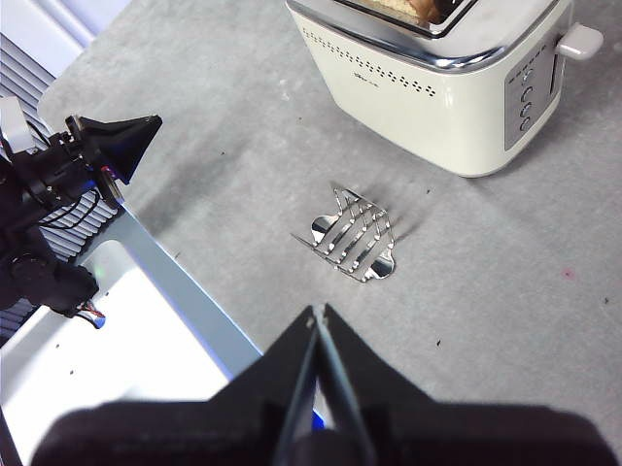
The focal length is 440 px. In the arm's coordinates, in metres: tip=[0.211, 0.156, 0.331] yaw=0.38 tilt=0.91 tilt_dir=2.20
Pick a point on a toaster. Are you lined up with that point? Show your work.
Toaster: pixel (437, 87)
Spot straight below the gripper: (423, 430)
Gap right in the image ≈ 0.051 m
Gap up in the image ≈ 0.233 m
Image right, in the arm's axes = (cos(yaw), sin(yaw)) = (cos(0.38), sin(0.38)) = (0.929, 0.371)
Image up, in the arm's axes = (-sin(yaw), cos(yaw)) = (-0.371, 0.929)
Move = gap right × image right + gap up × image up = 0.051 × (0.929, 0.371) + 0.233 × (-0.371, 0.929) = (-0.039, 0.235) m
Target = tip + move = (0.211, 0.156) + (-0.039, 0.235) = (0.172, 0.391) m
Length of the move = √((-0.039)² + 0.235²) = 0.238 m
Lined up (within 0.02 m)? 0.238 ≥ 0.02, so no
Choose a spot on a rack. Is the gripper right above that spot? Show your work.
Rack: pixel (355, 238)
Spot straight below the gripper: (423, 430)
Gap right in the image ≈ -0.053 m
Gap up in the image ≈ 0.197 m
Image right, in the arm's axes = (cos(yaw), sin(yaw)) = (cos(0.38), sin(0.38)) = (0.929, 0.371)
Image up, in the arm's axes = (-sin(yaw), cos(yaw)) = (-0.371, 0.929)
Move = gap right × image right + gap up × image up = -0.053 × (0.929, 0.371) + 0.197 × (-0.371, 0.929) = (-0.122, 0.163) m
Target = tip + move = (0.211, 0.156) + (-0.122, 0.163) = (0.089, 0.319) m
Length of the move = √((-0.122)² + 0.163²) = 0.204 m
Lined up (within 0.02 m)? 0.204 ≥ 0.02, so no
